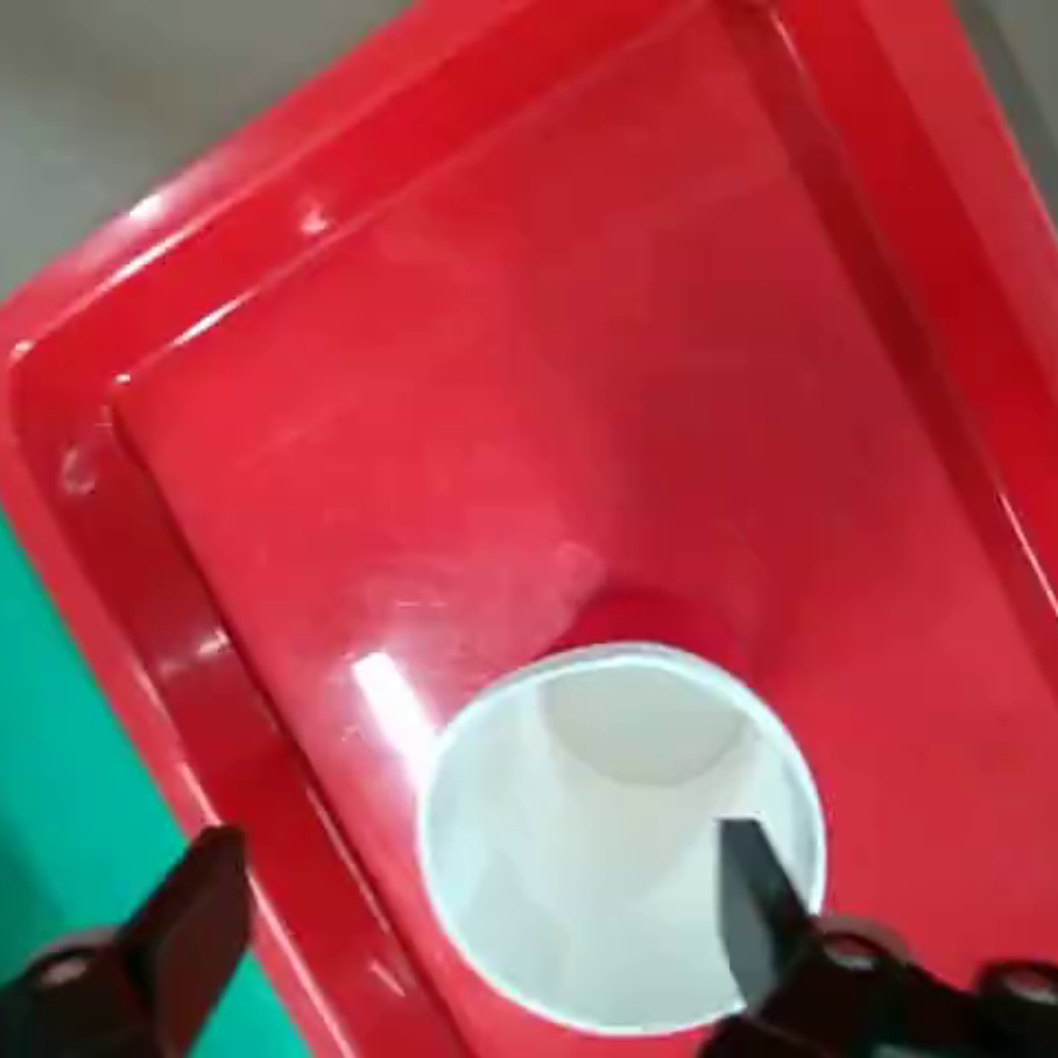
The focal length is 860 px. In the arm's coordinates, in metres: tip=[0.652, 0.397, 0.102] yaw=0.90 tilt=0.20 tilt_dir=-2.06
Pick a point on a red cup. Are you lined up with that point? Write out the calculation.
Red cup: pixel (600, 836)
Where the gripper would land: (566, 686)
Error right in the picture ≈ 0.014 m
Error up in the picture ≈ -0.026 m
Picture right, in the arm's axes = (cos(yaw), sin(yaw)) = (cos(0.90), sin(0.90)) = (0.622, 0.783)
Picture up, in the arm's axes = (-sin(yaw), cos(yaw)) = (-0.783, 0.622)
Move = error right × picture right + error up × picture up = 0.014 × (0.622, 0.783) + (-0.026) × (-0.783, 0.622) = (0.029, -0.005) m
New position = tip + move = (0.652, 0.397) + (0.029, -0.005) = (0.681, 0.392) m
Length of the move = √(0.029² + (-0.005)²) = 0.029 m
Lined up (within 0.02 m)? 0.029 ≥ 0.02, so no
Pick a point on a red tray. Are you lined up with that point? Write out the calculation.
Red tray: pixel (889, 664)
Where the gripper would land: (566, 686)
Error right in the picture ≈ 0.086 m
Error up in the picture ≈ 0.007 m
Picture right, in the arm's axes = (cos(yaw), sin(yaw)) = (cos(0.90), sin(0.90)) = (0.622, 0.783)
Picture up, in the arm's axes = (-sin(yaw), cos(yaw)) = (-0.783, 0.622)
Move = error right × picture right + error up × picture up = 0.086 × (0.622, 0.783) + 0.007 × (-0.783, 0.622) = (0.048, 0.072) m
New position = tip + move = (0.652, 0.397) + (0.048, 0.072) = (0.700, 0.469) m
Length of the move = √(0.048² + 0.072²) = 0.087 m
Lined up (within 0.02 m)? 0.087 ≥ 0.02, so no
